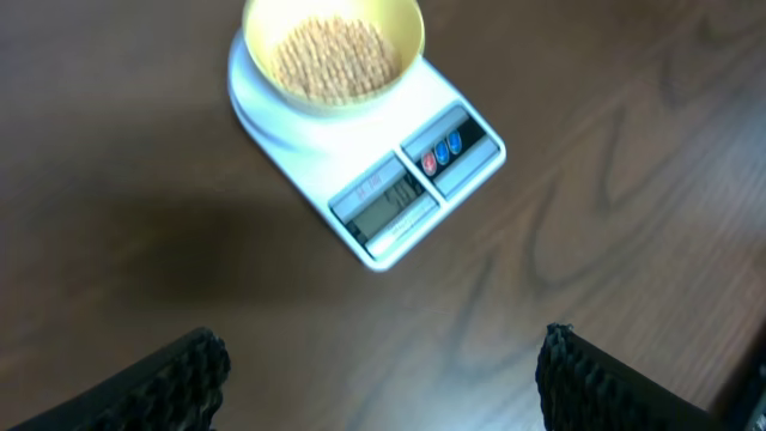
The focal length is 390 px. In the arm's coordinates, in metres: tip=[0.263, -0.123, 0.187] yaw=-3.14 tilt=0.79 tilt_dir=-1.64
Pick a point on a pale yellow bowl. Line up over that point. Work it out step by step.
Pale yellow bowl: pixel (387, 18)
Where the gripper would land: (363, 350)
Error right in the picture ≈ 0.009 m
Error up in the picture ≈ 0.243 m
Picture right, in the arm's axes = (cos(yaw), sin(yaw)) = (cos(-3.14), sin(-3.14)) = (-1.000, -0.002)
Picture up, in the arm's axes = (-sin(yaw), cos(yaw)) = (0.002, -1.000)
Move = error right × picture right + error up × picture up = 0.009 × (-1.000, -0.002) + 0.243 × (0.002, -1.000) = (-0.009, -0.243) m
New position = tip + move = (0.263, -0.123) + (-0.009, -0.243) = (0.254, -0.366) m
Distance to move = √((-0.009)² + (-0.243)²) = 0.243 m
Lined up before the move (within 0.02 m)? 0.243 ≥ 0.02, so no
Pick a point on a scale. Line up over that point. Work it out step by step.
Scale: pixel (391, 163)
Where the gripper would land: (363, 350)
Error right in the picture ≈ 0.017 m
Error up in the picture ≈ 0.139 m
Picture right, in the arm's axes = (cos(yaw), sin(yaw)) = (cos(-3.14), sin(-3.14)) = (-1.000, -0.002)
Picture up, in the arm's axes = (-sin(yaw), cos(yaw)) = (0.002, -1.000)
Move = error right × picture right + error up × picture up = 0.017 × (-1.000, -0.002) + 0.139 × (0.002, -1.000) = (-0.017, -0.139) m
New position = tip + move = (0.263, -0.123) + (-0.017, -0.139) = (0.246, -0.262) m
Distance to move = √((-0.017)² + (-0.139)²) = 0.140 m
Lined up before the move (within 0.02 m)? 0.140 ≥ 0.02, so no
